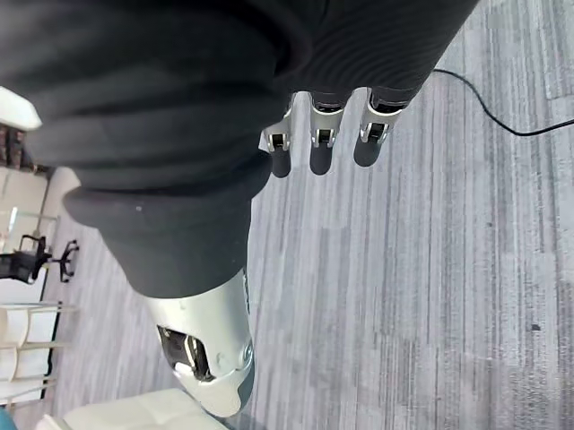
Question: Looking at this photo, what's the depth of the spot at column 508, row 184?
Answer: about 52.5 centimeters

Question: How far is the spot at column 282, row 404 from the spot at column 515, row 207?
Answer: about 80.4 centimeters

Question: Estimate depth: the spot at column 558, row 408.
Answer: about 42.9 centimeters

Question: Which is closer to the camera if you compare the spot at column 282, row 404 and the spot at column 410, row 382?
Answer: the spot at column 410, row 382

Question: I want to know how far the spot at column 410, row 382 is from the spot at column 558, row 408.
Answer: about 24.5 centimeters

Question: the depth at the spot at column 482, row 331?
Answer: about 52.0 centimeters

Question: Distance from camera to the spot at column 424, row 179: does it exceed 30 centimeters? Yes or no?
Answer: yes

